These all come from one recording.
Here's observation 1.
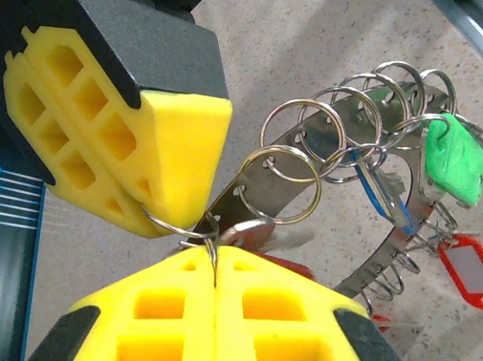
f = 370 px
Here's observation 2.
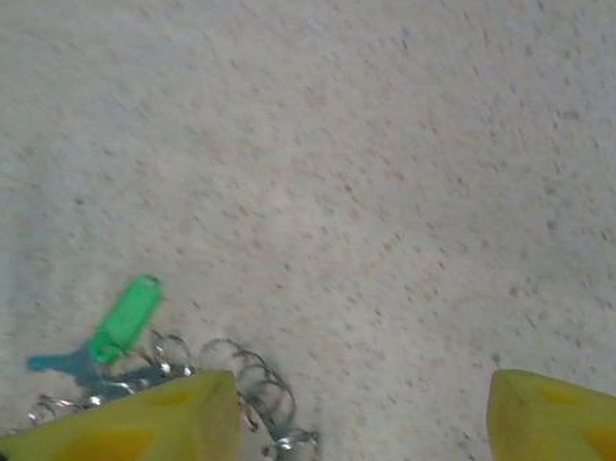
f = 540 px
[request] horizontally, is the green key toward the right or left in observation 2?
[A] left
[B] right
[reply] A
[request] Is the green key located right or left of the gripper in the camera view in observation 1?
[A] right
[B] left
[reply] A
